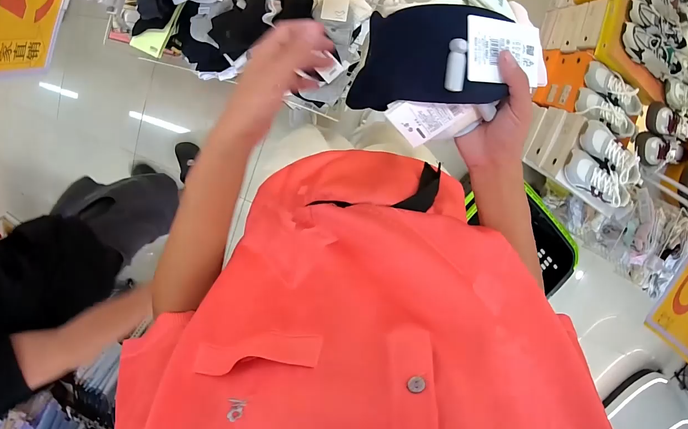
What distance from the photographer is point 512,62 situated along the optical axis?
0.246 metres

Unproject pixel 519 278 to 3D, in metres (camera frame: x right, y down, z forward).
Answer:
(0.164, 0.058, 0.283)

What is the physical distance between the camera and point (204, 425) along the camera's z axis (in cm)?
17.1

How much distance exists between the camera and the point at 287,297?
26.0cm

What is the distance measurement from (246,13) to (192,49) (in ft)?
0.505

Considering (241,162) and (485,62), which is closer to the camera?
(485,62)

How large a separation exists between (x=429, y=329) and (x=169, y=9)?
0.694 metres

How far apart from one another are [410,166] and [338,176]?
3.84 inches

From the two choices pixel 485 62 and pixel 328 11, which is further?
pixel 328 11

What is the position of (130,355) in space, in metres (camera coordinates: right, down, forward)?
(-0.207, 0.140, 0.266)

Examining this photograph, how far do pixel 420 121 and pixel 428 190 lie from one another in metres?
0.130

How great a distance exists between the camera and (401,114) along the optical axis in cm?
29.4

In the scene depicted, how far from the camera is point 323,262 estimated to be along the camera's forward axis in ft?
0.958

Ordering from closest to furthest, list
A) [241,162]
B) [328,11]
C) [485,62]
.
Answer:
[485,62] < [241,162] < [328,11]

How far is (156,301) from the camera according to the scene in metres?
0.312

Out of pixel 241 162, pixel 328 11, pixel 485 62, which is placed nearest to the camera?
pixel 485 62

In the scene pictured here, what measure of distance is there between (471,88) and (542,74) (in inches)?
3.69

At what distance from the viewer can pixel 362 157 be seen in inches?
17.76

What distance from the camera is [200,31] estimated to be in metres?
0.559

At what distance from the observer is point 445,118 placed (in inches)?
11.74

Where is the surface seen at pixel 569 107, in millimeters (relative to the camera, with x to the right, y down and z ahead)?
(728, -338, 876)

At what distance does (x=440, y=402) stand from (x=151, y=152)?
1.616 meters
